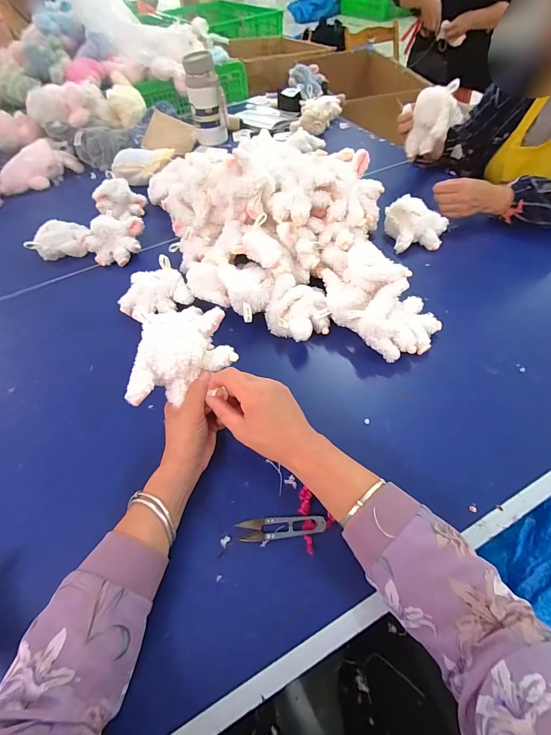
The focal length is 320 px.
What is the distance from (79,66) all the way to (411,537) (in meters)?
1.506

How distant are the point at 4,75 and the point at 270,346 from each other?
49.25 inches

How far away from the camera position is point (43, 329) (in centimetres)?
60.9

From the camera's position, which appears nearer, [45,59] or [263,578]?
[263,578]

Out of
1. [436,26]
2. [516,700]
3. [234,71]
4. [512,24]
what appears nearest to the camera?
[516,700]

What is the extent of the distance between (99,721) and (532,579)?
59.1 cm

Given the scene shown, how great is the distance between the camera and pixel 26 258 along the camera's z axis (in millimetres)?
719

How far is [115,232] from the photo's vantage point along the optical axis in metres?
0.676

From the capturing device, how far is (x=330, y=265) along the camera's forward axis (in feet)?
1.882

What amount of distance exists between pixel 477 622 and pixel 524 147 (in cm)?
97.8

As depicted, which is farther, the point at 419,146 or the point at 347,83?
the point at 347,83

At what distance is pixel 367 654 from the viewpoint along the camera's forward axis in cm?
38.8

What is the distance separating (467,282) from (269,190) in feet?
1.292

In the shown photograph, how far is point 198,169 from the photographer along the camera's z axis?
0.581m

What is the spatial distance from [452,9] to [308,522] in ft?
9.441

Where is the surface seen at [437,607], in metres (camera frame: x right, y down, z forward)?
(0.142, 0.210, 0.282)

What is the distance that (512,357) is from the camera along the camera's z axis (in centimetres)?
48.9

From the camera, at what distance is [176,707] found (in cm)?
29.5

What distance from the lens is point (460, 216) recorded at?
66.5 cm

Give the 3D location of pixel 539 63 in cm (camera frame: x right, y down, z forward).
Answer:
(56.0, -64.6, 68.6)

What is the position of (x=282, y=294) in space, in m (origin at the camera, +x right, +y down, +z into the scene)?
(0.012, -0.119, 0.528)

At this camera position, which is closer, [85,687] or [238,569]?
[85,687]

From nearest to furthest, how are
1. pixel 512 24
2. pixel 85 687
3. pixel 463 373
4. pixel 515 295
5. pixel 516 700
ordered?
pixel 516 700 → pixel 85 687 → pixel 463 373 → pixel 515 295 → pixel 512 24
